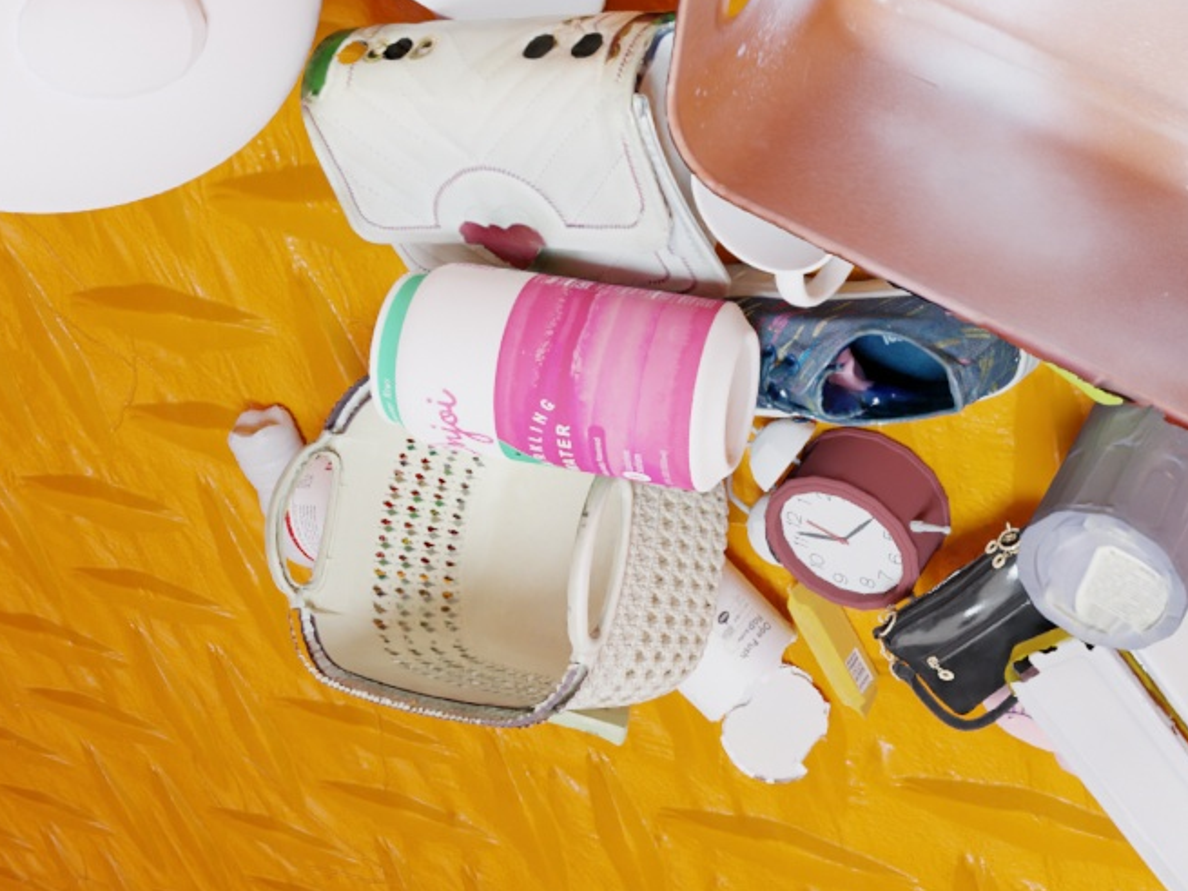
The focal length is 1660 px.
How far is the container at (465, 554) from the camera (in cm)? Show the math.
Edges: (261, 507), (709, 641)
Actual span ≈ 25.6 cm
Apparent span = √((709 - 261)² + (641 - 507)²) = 468 px
Depth = focal length × actual span / apparent span = 1660 × 25.6 / 468 = 90.8 cm
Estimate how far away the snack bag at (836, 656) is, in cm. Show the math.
Edges: (797, 583), (866, 712)
Actual span ≈ 8.6 cm
Apparent span = √((866 - 797)² + (712 - 583)²) = 146 px
Depth = focal length × actual span / apparent span = 1660 × 8.6 / 146 = 97.8 cm
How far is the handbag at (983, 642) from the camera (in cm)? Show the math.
Edges: (874, 636), (1020, 532)
Actual span ≈ 9.2 cm
Apparent span = √((1020 - 874)² + (636 - 532)²) = 179 px
Depth = focal length × actual span / apparent span = 1660 × 9.2 / 179 = 85.3 cm
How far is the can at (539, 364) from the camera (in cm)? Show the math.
Edges: (370, 344), (755, 408)
Actual span ≈ 18.2 cm
Apparent span = √((755 - 370)² + (408 - 344)²) = 390 px
Depth = focal length × actual span / apparent span = 1660 × 18.2 / 390 = 77.5 cm
